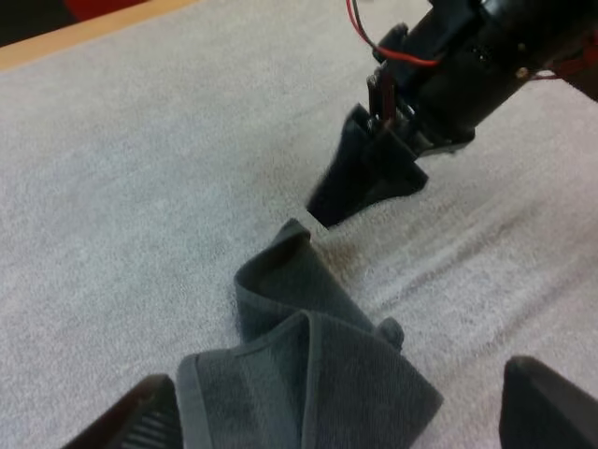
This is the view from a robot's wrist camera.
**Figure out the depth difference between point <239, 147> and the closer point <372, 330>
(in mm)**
72 millimeters

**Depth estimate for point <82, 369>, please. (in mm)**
398 millimeters

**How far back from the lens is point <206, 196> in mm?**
479 millimeters

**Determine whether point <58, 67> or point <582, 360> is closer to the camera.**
point <582, 360>

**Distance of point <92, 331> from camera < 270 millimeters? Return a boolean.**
false

